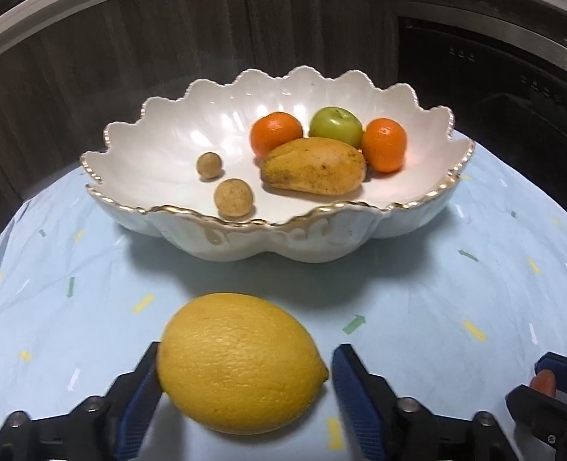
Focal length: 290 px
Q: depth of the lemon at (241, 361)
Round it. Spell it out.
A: Eight centimetres.
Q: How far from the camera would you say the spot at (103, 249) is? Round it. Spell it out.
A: Eighteen centimetres.
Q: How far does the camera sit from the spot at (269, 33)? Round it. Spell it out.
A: Fifty-two centimetres.
